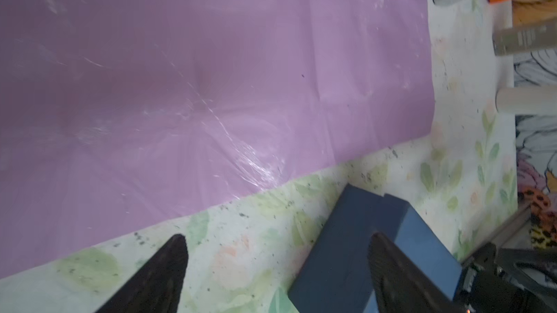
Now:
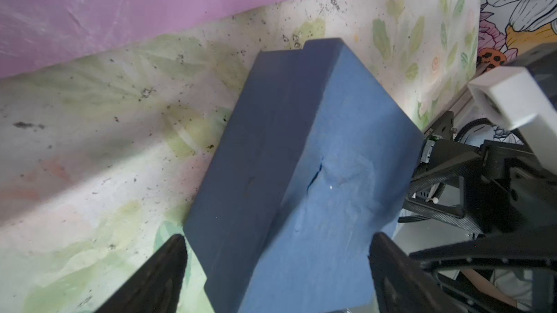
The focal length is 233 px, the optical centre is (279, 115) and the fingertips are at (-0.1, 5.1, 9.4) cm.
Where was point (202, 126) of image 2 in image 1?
[310, 227]
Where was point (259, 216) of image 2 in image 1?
[356, 301]
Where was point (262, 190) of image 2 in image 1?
[357, 285]
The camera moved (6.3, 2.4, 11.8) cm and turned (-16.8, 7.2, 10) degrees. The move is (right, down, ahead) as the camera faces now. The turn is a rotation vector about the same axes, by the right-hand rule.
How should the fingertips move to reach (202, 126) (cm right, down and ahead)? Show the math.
Match in image 1: (310, 227)
Lens distortion: small
With the camera's turn undone = (310, 227) rotated by (16.8, -7.2, -10) degrees = (291, 147)
Disparity in x = 291 - 202 = 89 px
Pixels from centre = 291 - 279 = 12 px
Depth = (focal length × move right - pixels from centre × move ahead) / disparity = (233 × 6.3 - 12 × 11.8) / 89 = (1467.9 - 141.6) / 89 = 1326.3 / 89 = 14.9 cm
Right of the camera = (x - centre x) × depth / focal length = (202 - 279) × 14.9 / 233 = -4.9 cm
Down from the camera = (y - centre y) × depth / focal length = (126 - 115) × 14.9 / 233 = 0.7 cm
Offset = (right, down, depth) - fingertips = (-4.9, 0.7, 14.9) - (-0.1, 5.1, 9.4) = (-4.8, -4.4, 5.5) cm
Between the fingers? no
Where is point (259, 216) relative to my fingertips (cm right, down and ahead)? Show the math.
Match in image 1: (356, 301)
Lens distortion: small
With the camera's turn undone = (356, 301) rotated by (16.8, -7.2, -10) degrees = (336, 194)
Disparity in x = 336 - 259 = 77 px
Pixels from centre = 336 - 279 = 57 px
Depth = (focal length × move right - pixels from centre × move ahead) / disparity = (233 × 6.3 - 57 × 11.8) / 77 = (1467.9 - 672.6) / 77 = 795.3 / 77 = 10.3 cm
Right of the camera ≈ -0.9 cm
Down from the camera ≈ 4.2 cm
Offset = (right, down, depth) - fingertips = (-0.9, 4.2, 10.3) - (-0.1, 5.1, 9.4) = (-0.8, -0.9, 0.9) cm
Between the fingers? maybe
